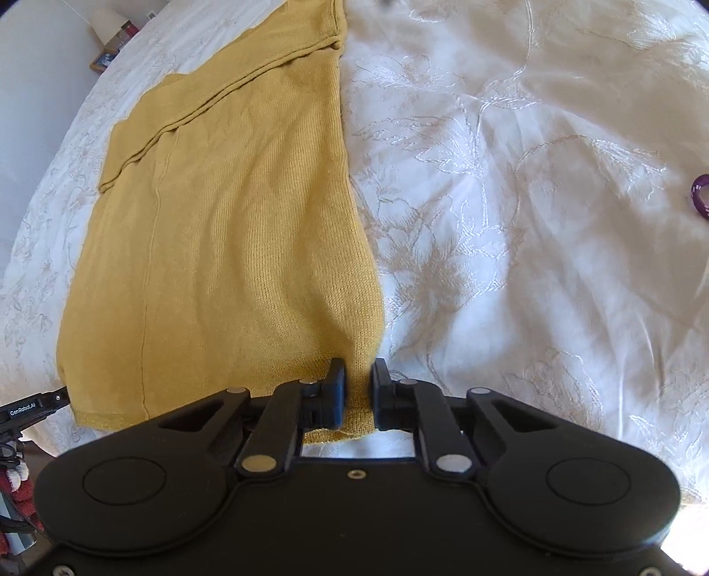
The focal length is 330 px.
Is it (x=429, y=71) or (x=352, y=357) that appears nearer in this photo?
(x=352, y=357)

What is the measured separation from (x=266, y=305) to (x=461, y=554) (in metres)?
0.154

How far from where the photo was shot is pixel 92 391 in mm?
231

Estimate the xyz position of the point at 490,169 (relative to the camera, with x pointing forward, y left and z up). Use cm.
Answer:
(14.9, -6.6, 6.2)

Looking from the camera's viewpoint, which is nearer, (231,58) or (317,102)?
(317,102)

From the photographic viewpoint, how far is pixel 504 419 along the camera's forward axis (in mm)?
79

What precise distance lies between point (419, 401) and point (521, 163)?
12.8cm

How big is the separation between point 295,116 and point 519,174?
16.3cm

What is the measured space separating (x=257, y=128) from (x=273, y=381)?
200 millimetres

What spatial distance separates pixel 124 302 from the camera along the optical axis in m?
0.241

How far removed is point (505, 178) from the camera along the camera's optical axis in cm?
14.6

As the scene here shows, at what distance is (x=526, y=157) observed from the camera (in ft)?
0.467

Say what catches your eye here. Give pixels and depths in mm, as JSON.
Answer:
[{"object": "embroidered bedspread", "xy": [531, 221], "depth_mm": 137}, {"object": "garment", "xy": [248, 231], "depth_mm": 192}]

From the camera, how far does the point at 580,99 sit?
0.450ft

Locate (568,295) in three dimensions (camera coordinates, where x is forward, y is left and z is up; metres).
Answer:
(0.123, -0.090, -0.002)

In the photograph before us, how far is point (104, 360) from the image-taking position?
0.234 meters

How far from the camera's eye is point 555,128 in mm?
136

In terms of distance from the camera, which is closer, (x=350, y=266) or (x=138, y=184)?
(x=350, y=266)
